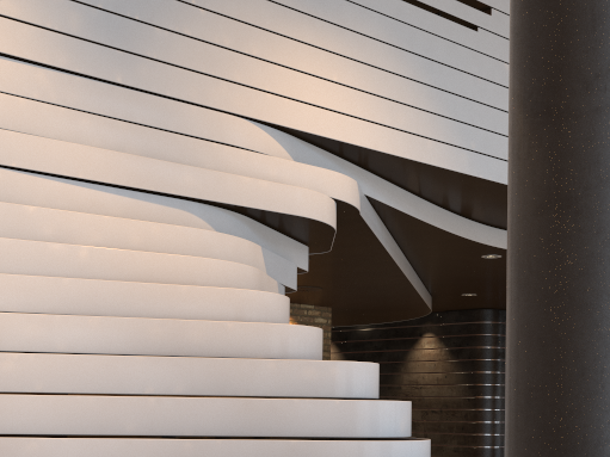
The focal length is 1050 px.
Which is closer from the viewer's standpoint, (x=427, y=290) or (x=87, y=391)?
(x=87, y=391)

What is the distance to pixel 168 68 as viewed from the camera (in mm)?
5871

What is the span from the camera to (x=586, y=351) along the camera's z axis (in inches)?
83.7

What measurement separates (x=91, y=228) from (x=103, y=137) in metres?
0.55

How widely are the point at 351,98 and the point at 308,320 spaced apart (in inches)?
265

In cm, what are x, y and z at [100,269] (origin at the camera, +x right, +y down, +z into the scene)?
(-98, 20, 509)

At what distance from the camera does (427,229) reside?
8809 millimetres

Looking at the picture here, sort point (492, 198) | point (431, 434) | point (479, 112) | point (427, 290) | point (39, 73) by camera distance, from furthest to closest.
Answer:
point (431, 434) → point (427, 290) → point (492, 198) → point (479, 112) → point (39, 73)

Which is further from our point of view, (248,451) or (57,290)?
(57,290)

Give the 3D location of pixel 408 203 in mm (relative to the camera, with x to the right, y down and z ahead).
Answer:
(790, -182, 8140)

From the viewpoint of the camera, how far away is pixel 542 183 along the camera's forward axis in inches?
88.2

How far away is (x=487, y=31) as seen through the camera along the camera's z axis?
26.0 feet

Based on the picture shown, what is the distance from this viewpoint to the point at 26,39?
5294mm

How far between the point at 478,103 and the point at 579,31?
5568mm

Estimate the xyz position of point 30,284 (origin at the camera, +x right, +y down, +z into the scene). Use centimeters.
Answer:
(-124, 25, 475)

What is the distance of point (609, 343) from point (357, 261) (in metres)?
7.32

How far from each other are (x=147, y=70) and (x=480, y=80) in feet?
9.58

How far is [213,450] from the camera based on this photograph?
441 cm

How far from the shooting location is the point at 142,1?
5804mm

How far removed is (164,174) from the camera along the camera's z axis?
5.68 m

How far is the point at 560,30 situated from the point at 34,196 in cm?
346

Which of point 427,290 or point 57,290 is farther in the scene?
point 427,290

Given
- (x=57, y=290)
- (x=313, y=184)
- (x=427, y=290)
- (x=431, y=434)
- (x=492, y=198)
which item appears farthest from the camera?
(x=431, y=434)
